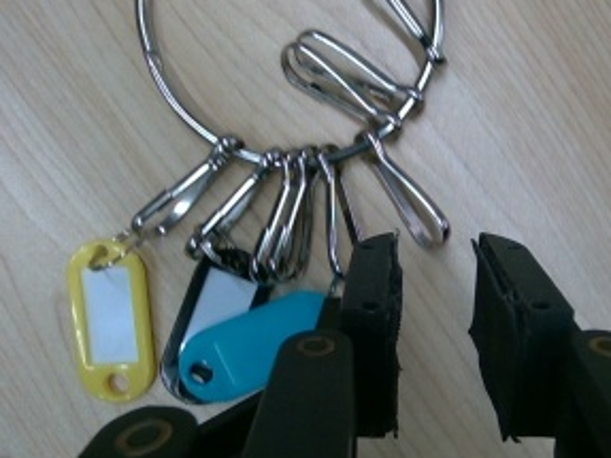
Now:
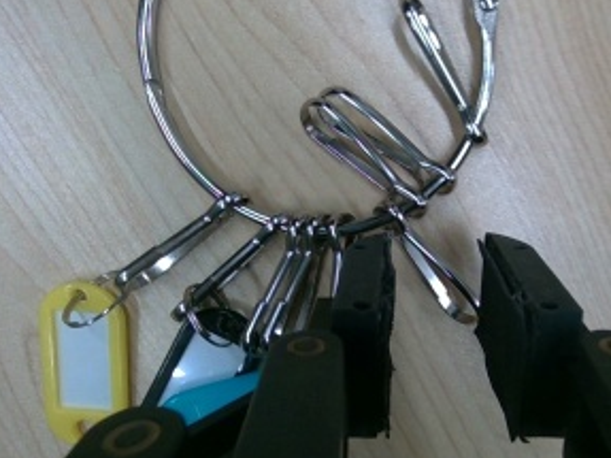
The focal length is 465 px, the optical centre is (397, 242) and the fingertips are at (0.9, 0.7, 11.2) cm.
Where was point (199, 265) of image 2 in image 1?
[204, 211]
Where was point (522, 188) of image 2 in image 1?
[486, 104]
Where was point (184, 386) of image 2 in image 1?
[203, 325]
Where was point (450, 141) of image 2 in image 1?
[414, 69]
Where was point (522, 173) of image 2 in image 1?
[484, 90]
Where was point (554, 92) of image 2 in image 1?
[500, 16]
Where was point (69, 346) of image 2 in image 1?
[95, 305]
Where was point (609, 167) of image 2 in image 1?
[562, 74]
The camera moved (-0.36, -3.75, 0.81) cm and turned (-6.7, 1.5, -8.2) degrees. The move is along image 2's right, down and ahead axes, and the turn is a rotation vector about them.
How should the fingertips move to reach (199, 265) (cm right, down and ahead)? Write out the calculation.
Same point in image 1: (204, 211)
Lens distortion: small
With the camera's turn undone = (204, 211) rotated by (6.7, -1.5, 8.2) degrees = (196, 126)
Disparity in y = 126 - 265 = -139 px
Pixels from centre = 126 - 242 = -116 px
Depth = (focal length * move down - pixels from centre * move ahead) / disparity = (465 * (-3.75) - (-116) * 0.81) / (-139) = (-1743.75 - (-93.96)) / (-139) = -1649.79 / (-139) = 11.9 cm
Right of the camera = (x - centre x) * depth / focal length = (199 - 397) * 11.9 / 465 = -5.1 cm
Down from the camera = (y - centre y) * depth / focal length = (265 - 242) * 11.9 / 465 = 0.6 cm
Offset = (right, down, depth) - fingertips = (-5.1, 0.6, 11.9) - (0.9, 0.7, 11.2) = (-6.0, -0.1, 0.7) cm
Between the fingers? no
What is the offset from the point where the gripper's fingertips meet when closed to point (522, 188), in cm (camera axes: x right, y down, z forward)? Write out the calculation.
Same point in image 1: (486, 104)
Lens distortion: small
With the camera's turn undone = (486, 104) rotated by (6.7, -1.5, 8.2) degrees = (500, 58)
Disparity in y = 58 - 188 = -130 px
Pixels from centre = 58 - 242 = -184 px
Depth = (focal length * move down - pixels from centre * move ahead) / disparity = (465 * (-3.75) - (-184) * 0.81) / (-130) = (-1743.75 - (-149.04)) / (-130) = -1594.71 / (-130) = 12.3 cm
Right of the camera = (x - centre x) * depth / focal length = (522 - 397) * 12.3 / 465 = 3.3 cm
Down from the camera = (y - centre y) * depth / focal length = (188 - 242) * 12.3 / 465 = -1.4 cm
Offset = (right, down, depth) - fingertips = (3.3, -1.4, 12.3) - (0.9, 0.7, 11.2) = (2.4, -2.1, 1.1) cm
Between the fingers? no
